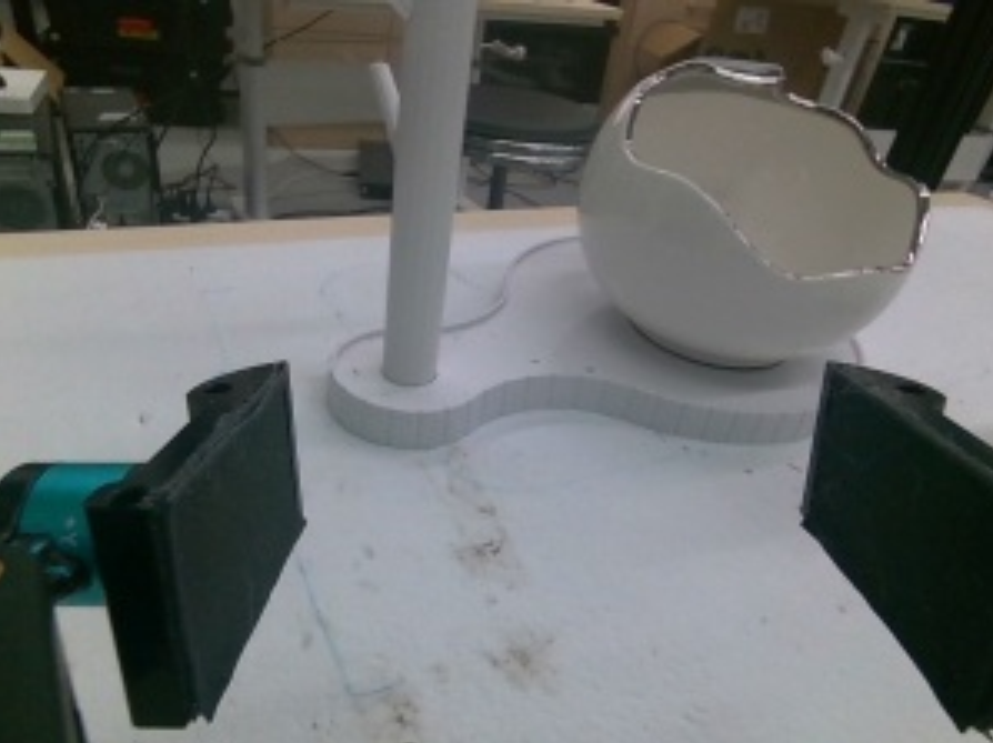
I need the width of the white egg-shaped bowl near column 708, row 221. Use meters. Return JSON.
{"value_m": 0.127}
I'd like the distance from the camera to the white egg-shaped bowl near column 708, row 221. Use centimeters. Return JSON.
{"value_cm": 24.8}
